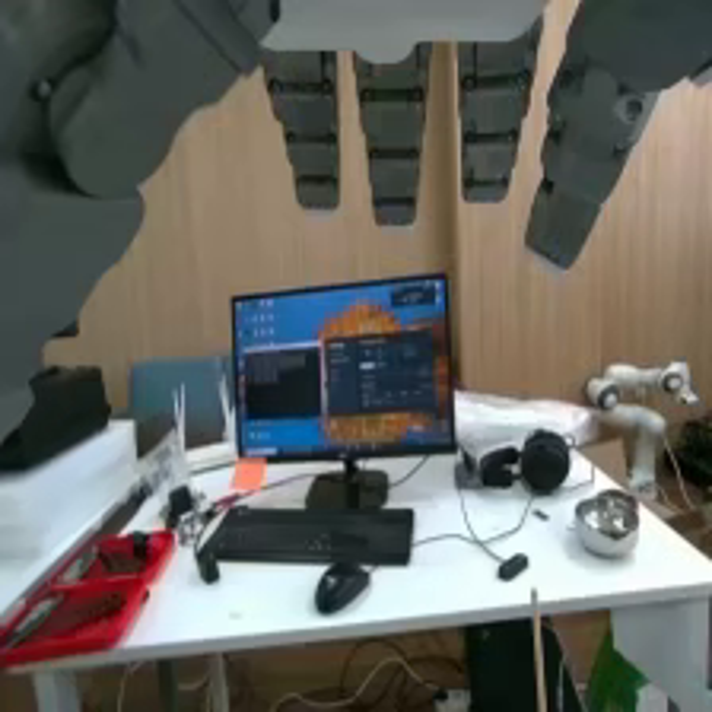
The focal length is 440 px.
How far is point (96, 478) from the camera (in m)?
1.151
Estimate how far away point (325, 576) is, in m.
0.758
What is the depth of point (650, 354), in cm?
264.9
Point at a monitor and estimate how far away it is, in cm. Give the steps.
Location: (351, 373)
Opposite edges: (235, 395), (451, 384)
Apparent size = √((451 − 235)² + (395 − 384)²) = 216 px
Actual size ≈ 53.4 cm
Distance from the camera = focal length × actual size / apparent size = 440 × 53.4 / 216 = 108.8 cm
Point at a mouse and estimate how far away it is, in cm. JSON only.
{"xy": [341, 583], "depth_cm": 74.5}
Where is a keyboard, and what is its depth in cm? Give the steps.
Location: (383, 538)
Opposite edges: (214, 537), (411, 537)
Apparent size = 411 − 214 = 197 px
Actual size ≈ 42.6 cm
Distance from the camera = focal length × actual size / apparent size = 440 × 42.6 / 197 = 95.1 cm
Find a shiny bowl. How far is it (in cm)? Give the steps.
Location: (605, 522)
Opposite edges: (576, 524), (637, 524)
Apparent size = 637 − 576 = 61 px
Actual size ≈ 11.0 cm
Distance from the camera = focal length × actual size / apparent size = 440 × 11.0 / 61 = 79.3 cm
